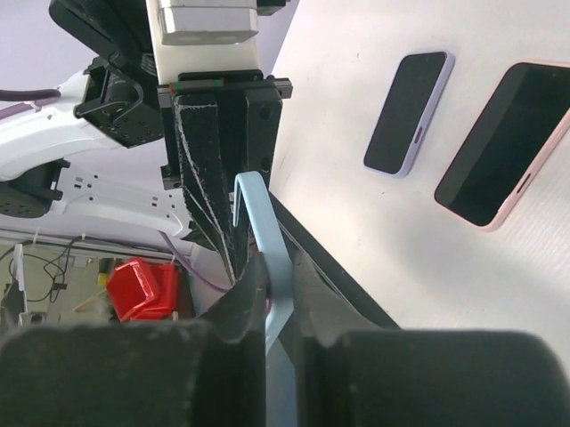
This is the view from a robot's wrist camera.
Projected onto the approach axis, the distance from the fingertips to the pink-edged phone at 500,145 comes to 168 millimetres.
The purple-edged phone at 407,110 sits 331 millimetres from the gripper's fingertips.
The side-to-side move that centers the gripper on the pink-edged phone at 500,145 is 196 millimetres to the right.
